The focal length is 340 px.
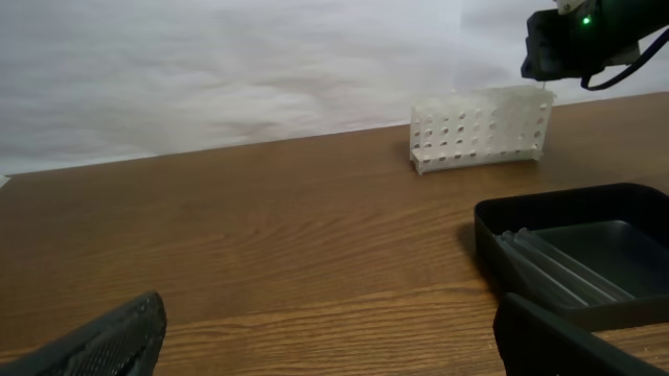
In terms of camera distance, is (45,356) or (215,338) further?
(215,338)

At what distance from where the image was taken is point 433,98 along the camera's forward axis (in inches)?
18.13

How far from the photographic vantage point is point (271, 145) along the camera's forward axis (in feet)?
2.005

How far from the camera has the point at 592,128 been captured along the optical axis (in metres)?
0.547

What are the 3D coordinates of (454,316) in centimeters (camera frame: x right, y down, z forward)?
(10.3, 10.5, 27.6)

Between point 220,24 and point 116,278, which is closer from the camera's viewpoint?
point 116,278

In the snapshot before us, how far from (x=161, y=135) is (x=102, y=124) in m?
0.099

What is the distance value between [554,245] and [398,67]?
381mm

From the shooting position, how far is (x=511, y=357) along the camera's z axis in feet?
0.285

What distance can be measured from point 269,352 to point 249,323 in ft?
0.116

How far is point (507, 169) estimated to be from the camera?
0.465 m

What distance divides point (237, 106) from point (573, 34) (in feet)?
1.577

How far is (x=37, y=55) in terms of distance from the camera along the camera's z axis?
0.532m

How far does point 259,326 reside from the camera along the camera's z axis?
0.287 meters

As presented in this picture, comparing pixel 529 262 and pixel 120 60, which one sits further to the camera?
pixel 120 60

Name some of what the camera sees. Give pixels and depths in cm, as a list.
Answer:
- tray (491, 235): 29.8 cm

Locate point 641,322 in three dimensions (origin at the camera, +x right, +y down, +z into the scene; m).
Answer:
(0.232, 0.099, 0.249)

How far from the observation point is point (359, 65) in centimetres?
57.6
